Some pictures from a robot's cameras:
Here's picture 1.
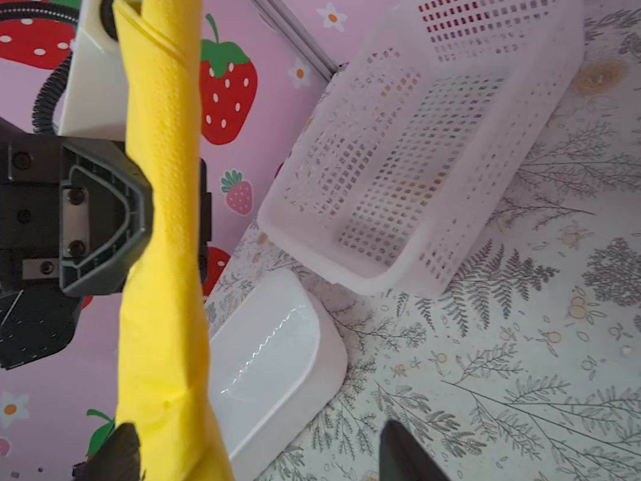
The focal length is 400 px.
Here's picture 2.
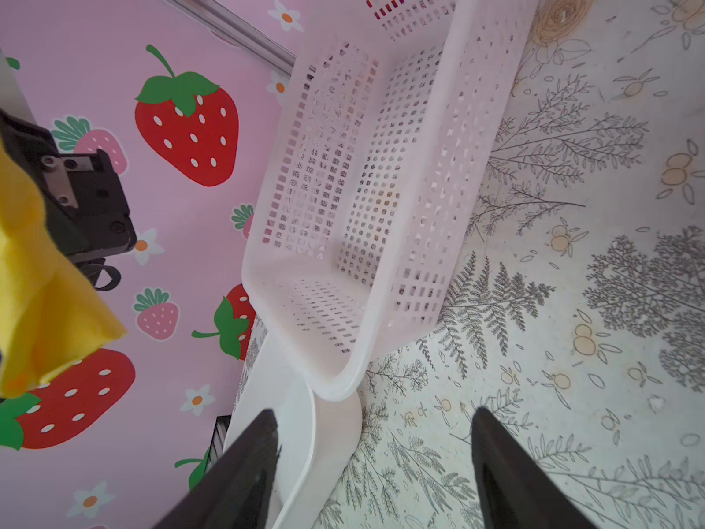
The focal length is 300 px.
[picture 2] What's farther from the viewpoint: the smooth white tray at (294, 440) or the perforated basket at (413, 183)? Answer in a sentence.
Of the smooth white tray at (294, 440) and the perforated basket at (413, 183), the more distant from the viewpoint is the smooth white tray.
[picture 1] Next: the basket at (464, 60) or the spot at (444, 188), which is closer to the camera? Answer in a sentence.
Between the basket at (464, 60) and the spot at (444, 188), the one that comes first in depth is the spot at (444, 188).
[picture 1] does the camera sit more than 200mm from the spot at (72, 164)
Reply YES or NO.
NO
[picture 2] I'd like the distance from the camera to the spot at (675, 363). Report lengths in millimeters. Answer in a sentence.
The picture puts the spot at (675, 363) at a depth of 133mm.
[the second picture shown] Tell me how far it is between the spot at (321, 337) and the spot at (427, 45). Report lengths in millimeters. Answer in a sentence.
The straight-line distance between the spot at (321, 337) and the spot at (427, 45) is 312mm.
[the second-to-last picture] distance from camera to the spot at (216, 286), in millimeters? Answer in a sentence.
The picture puts the spot at (216, 286) at a depth of 723mm.
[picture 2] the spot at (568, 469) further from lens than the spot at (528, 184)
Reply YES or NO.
NO
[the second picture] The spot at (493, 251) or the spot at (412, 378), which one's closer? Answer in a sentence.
Between the spot at (412, 378) and the spot at (493, 251), the one that comes first in depth is the spot at (493, 251).
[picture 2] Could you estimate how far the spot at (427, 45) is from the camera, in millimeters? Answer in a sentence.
The estimated depth of the spot at (427, 45) from the camera is 319mm.
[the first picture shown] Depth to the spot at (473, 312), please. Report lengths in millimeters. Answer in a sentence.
Relative to the camera, the spot at (473, 312) sits at a depth of 384mm.
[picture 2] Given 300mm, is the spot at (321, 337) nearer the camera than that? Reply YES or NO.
YES
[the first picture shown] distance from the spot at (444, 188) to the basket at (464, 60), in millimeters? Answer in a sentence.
The vector from the spot at (444, 188) to the basket at (464, 60) has a length of 288mm.
